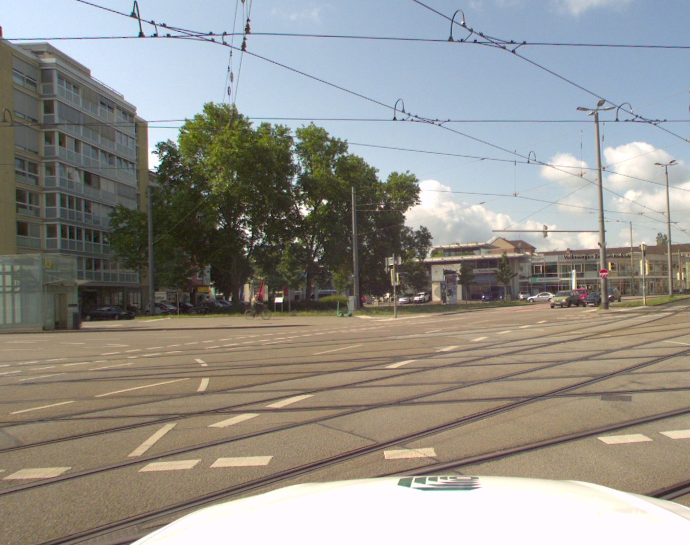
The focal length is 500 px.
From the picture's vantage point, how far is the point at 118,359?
52.2 ft

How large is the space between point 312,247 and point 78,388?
142ft

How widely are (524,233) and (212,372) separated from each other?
29333 millimetres

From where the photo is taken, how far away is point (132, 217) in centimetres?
4973

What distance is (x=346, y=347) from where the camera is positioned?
50.9 ft

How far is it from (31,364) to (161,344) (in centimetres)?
532

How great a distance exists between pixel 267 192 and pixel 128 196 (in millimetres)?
20820

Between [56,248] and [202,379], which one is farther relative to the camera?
[56,248]

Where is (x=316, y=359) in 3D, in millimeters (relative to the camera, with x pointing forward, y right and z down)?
(12575, -596, 2153)

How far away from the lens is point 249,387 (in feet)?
30.1

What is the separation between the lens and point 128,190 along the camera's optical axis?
5888 centimetres

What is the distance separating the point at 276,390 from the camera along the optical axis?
8.71 metres

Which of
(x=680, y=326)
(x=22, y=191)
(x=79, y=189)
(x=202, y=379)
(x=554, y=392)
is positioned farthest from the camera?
(x=79, y=189)

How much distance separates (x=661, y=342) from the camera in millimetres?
11820

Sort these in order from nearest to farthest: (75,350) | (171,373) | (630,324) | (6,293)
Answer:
(171,373) → (630,324) → (75,350) → (6,293)

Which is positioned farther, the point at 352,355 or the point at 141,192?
the point at 141,192

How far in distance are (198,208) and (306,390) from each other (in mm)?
50256

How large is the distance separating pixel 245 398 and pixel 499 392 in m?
3.96

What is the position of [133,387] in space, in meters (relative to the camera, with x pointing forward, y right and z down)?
(9.92, -3.76, 2.11)

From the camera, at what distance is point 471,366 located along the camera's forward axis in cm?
979

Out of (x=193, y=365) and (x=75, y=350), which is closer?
(x=193, y=365)

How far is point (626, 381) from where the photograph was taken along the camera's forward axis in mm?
7251

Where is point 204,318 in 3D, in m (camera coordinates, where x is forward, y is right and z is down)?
(42.33, -10.73, 3.73)
